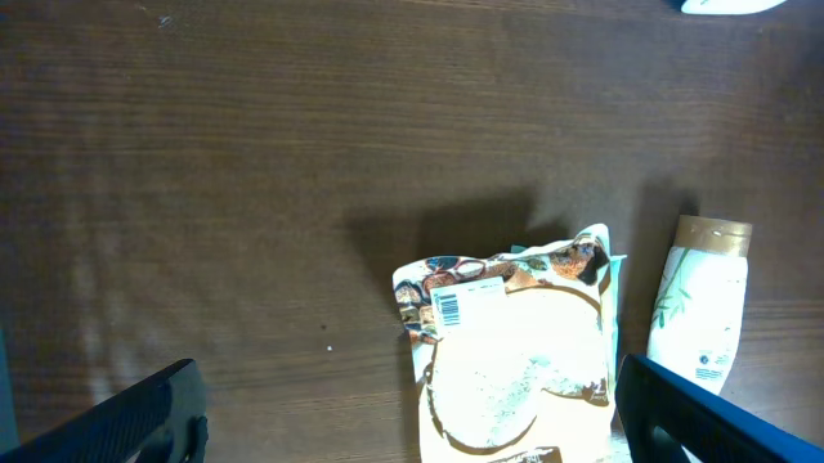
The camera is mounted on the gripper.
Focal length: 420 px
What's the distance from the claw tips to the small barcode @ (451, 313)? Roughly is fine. 19 cm
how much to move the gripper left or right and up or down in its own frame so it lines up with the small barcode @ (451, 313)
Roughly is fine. 3 cm right and 10 cm down
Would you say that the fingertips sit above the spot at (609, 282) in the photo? no
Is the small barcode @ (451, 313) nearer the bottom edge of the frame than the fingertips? no
